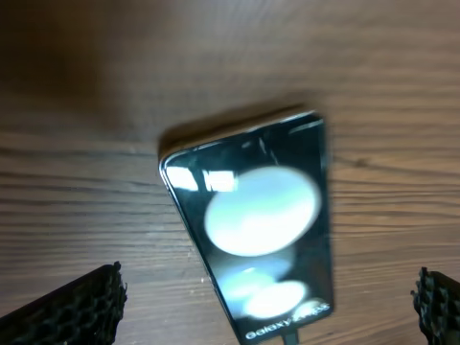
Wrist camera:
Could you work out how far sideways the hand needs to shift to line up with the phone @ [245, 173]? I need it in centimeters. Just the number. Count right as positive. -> -1
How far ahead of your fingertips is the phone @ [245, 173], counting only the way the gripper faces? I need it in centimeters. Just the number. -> 5
